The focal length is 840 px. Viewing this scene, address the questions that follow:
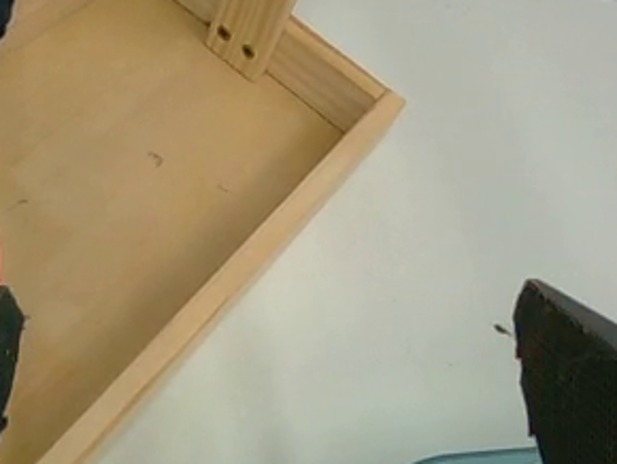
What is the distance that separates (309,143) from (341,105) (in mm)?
35

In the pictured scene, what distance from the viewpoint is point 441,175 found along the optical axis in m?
0.620

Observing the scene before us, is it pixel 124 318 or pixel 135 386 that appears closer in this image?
pixel 135 386

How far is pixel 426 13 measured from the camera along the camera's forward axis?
711 mm

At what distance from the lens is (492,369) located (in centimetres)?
54.8

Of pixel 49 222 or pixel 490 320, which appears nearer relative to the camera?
pixel 49 222

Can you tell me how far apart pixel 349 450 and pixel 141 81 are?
276 millimetres

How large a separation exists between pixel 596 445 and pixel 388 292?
43.7cm

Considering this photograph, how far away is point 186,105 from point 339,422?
9.16 inches

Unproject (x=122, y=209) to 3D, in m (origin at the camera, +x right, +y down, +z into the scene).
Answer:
(-0.114, -0.014, 0.506)

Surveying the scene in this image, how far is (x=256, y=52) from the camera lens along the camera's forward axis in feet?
1.885

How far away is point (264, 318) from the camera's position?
0.510m

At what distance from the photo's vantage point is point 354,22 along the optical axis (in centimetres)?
67.4

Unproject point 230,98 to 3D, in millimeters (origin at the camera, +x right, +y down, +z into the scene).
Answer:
(-55, -93, 579)

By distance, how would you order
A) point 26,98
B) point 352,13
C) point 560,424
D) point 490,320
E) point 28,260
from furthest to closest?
1. point 352,13
2. point 490,320
3. point 26,98
4. point 28,260
5. point 560,424

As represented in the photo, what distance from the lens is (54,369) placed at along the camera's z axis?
0.443m

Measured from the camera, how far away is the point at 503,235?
0.610 m

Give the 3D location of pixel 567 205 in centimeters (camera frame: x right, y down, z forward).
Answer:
(19.7, -2.1, 64.8)

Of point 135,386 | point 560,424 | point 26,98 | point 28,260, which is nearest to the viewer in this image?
point 560,424

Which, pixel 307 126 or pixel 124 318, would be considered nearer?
pixel 124 318

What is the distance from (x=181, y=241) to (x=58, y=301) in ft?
0.277

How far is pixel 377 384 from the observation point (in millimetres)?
514

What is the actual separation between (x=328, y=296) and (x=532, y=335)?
39.4 centimetres
